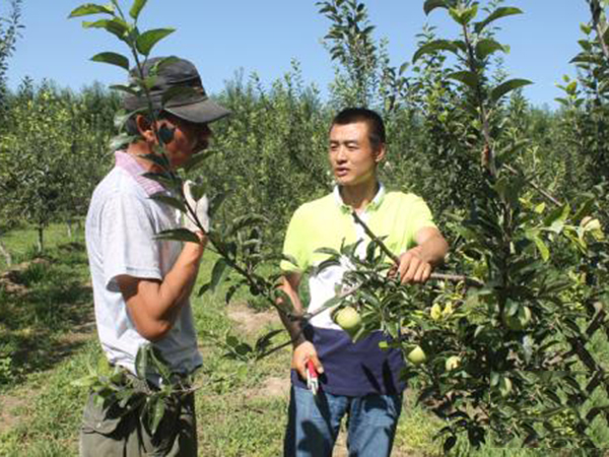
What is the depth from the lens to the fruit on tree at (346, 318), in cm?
132.8
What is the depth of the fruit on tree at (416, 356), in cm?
135.5
